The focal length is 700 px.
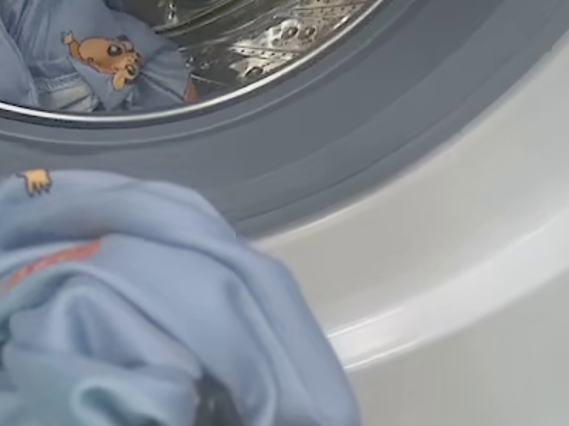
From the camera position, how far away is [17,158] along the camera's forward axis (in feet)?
0.82

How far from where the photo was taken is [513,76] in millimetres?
243

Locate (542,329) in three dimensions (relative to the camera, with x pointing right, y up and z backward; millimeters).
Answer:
(114, -52, -317)

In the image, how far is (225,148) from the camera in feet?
0.87

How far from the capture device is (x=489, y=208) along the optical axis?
0.28 meters

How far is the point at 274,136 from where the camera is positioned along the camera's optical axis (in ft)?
0.86

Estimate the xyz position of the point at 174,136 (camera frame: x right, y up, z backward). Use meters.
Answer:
(-0.043, 0.030, -0.276)

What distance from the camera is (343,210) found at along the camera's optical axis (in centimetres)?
26.9

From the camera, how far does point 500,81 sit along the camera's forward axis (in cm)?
24.3

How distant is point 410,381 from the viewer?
323 mm

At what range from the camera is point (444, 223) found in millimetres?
281
